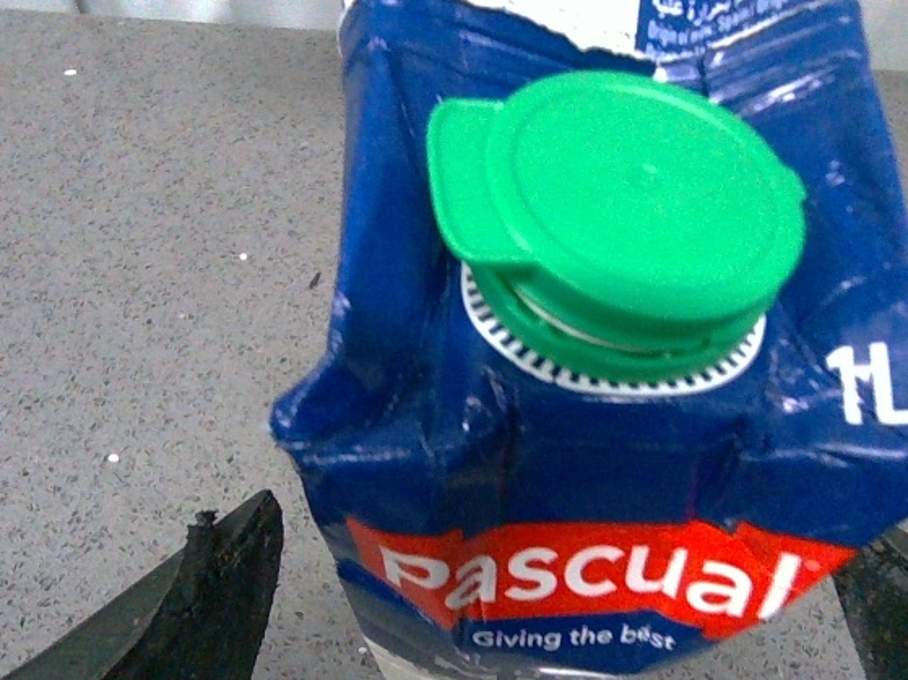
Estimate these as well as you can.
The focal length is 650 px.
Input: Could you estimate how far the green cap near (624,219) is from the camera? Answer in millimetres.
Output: 55 mm.
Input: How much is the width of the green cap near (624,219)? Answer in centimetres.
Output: 3 cm.
